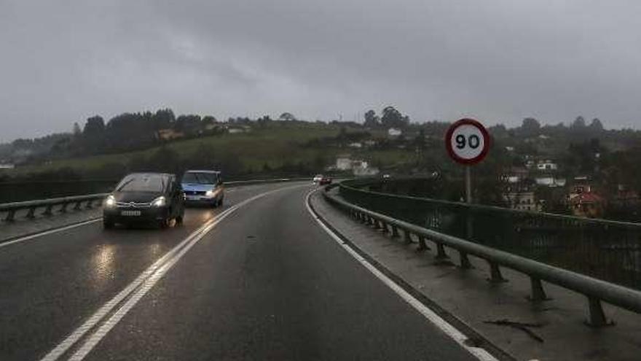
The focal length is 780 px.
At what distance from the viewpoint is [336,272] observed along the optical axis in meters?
12.8

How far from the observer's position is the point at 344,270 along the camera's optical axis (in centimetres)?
1308

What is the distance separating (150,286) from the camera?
10.9m

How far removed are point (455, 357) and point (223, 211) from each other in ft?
86.4

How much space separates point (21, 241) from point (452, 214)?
9.69 m

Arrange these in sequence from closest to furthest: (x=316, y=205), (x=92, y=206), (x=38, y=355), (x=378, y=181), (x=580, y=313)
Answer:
(x=38, y=355), (x=580, y=313), (x=92, y=206), (x=316, y=205), (x=378, y=181)

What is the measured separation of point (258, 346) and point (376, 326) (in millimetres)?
1510

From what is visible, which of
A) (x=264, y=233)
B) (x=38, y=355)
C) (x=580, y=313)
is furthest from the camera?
(x=264, y=233)

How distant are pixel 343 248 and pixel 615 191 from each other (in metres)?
8.58

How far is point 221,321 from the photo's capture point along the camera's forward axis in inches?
330

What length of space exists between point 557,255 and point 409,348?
274 cm

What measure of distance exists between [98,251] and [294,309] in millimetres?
7386

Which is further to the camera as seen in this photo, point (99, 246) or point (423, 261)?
point (99, 246)

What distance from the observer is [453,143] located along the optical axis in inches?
512

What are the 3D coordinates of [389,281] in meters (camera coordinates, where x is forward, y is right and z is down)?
(11.70, 1.03, 1.51)

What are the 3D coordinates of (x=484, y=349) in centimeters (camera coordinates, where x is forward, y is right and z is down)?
(711, 148, 153)

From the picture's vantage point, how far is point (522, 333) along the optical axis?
7.61 m

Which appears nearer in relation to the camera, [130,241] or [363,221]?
[130,241]

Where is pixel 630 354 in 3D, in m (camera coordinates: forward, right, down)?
(6.43, 2.54, 1.43)

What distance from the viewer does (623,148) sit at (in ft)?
102

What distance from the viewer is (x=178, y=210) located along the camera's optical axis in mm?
23969

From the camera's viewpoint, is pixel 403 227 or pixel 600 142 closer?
pixel 403 227

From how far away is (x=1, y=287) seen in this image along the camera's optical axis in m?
10.5
